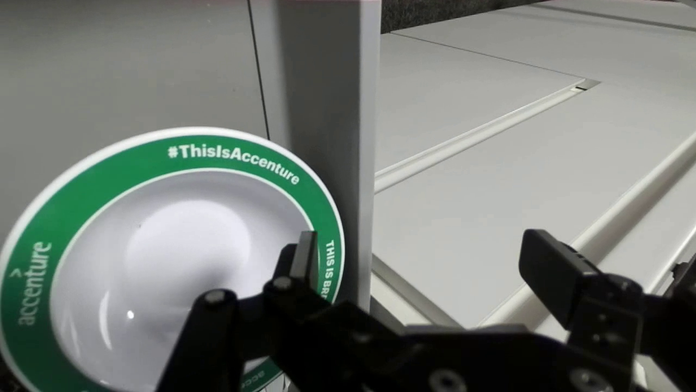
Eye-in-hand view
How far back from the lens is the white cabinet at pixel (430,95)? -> 0.624 m
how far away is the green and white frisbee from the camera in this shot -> 0.191 m
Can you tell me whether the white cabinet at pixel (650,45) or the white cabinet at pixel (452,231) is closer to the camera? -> The white cabinet at pixel (452,231)
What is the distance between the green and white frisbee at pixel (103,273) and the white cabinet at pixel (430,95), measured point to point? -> 0.551 m
